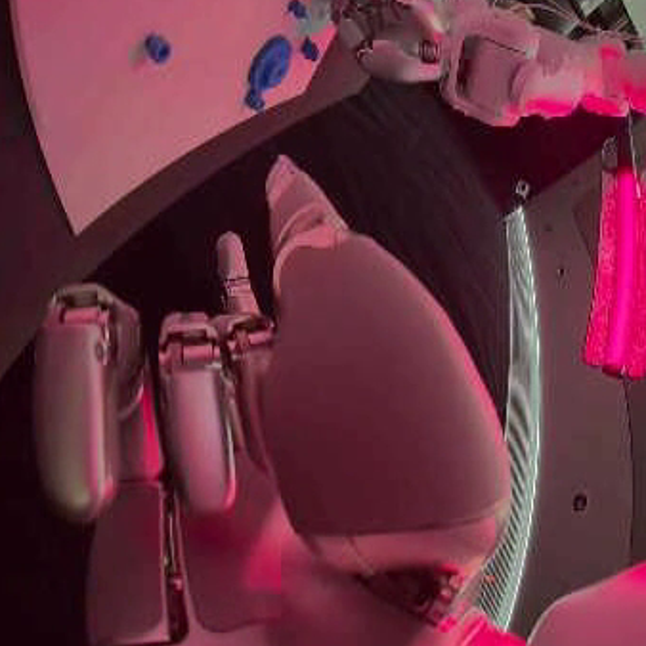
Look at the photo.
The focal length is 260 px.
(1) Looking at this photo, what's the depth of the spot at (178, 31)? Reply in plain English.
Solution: About 10.8 cm.
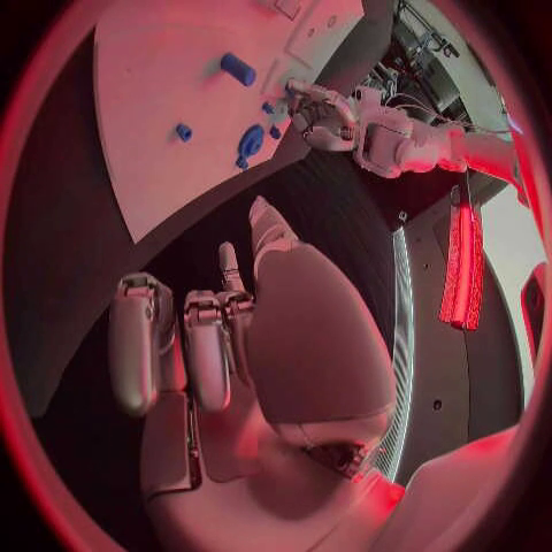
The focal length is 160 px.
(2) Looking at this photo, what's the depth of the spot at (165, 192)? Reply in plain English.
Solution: About 17.6 cm.
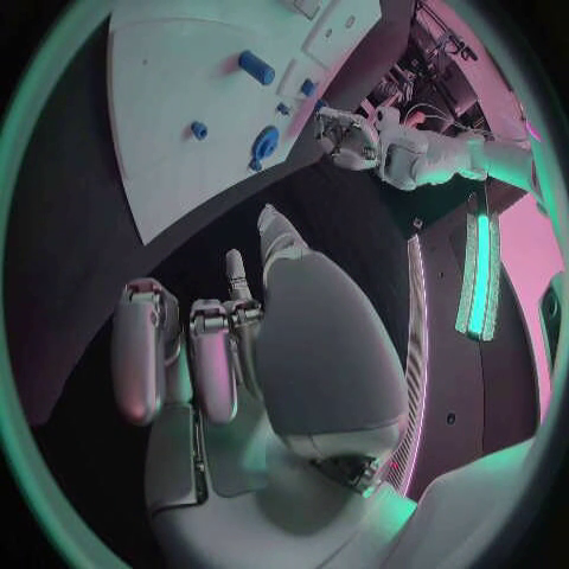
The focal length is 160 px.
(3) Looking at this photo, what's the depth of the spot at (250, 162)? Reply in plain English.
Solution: About 28.1 cm.
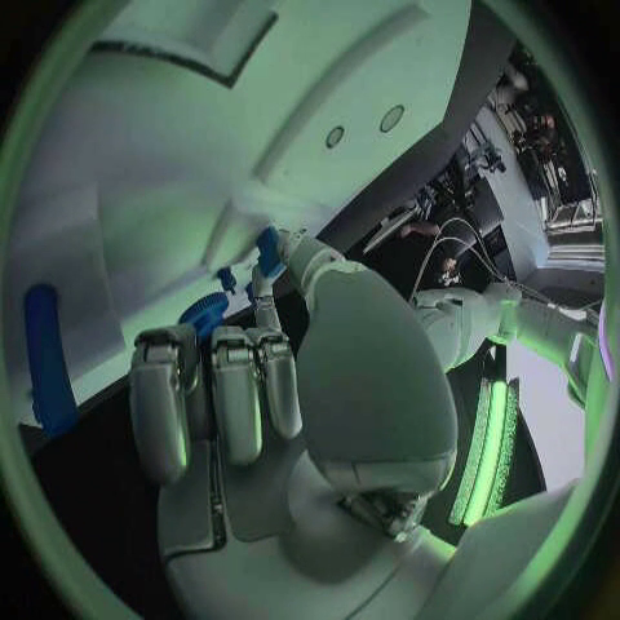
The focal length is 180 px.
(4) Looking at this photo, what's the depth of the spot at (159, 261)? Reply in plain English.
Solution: About 7.6 cm.
